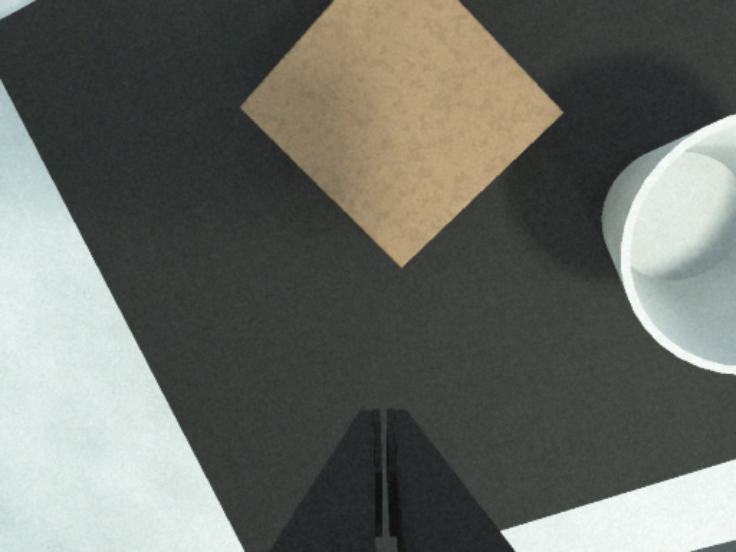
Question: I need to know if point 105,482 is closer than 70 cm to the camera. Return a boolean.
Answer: True

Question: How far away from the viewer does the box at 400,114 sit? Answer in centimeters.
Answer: 24.9 cm

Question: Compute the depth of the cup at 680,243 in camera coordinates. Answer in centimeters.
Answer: 28.1 cm

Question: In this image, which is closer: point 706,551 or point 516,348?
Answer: Point 516,348

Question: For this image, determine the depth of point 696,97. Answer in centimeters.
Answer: 27.0 cm

